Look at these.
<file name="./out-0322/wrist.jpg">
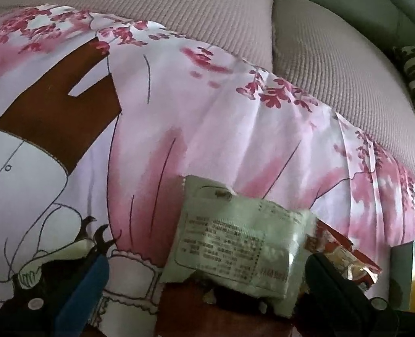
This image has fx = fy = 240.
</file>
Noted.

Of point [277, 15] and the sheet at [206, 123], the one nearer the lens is the sheet at [206, 123].
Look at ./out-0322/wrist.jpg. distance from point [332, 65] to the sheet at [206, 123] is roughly 0.294 metres
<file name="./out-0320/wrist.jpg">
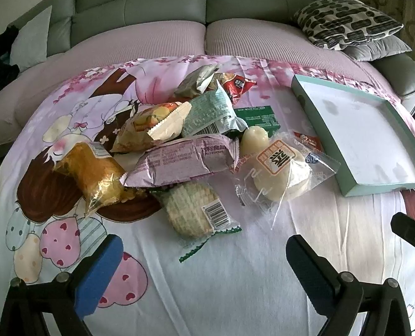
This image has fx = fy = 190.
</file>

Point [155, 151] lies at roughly 0.170 metres from the camera.
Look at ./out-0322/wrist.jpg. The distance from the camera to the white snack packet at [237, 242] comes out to 0.114 metres.
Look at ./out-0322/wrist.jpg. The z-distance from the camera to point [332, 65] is 0.321 metres.
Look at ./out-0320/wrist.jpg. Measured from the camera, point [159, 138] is 0.170 metres away.
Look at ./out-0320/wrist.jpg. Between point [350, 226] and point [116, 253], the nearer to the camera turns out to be point [116, 253].
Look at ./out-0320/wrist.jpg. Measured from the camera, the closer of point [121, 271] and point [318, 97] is point [121, 271].
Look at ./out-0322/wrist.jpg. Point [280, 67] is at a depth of 0.319 metres.
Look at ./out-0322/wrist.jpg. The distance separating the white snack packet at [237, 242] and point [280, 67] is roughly 0.296 metres.
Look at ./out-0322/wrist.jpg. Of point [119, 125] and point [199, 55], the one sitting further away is point [199, 55].
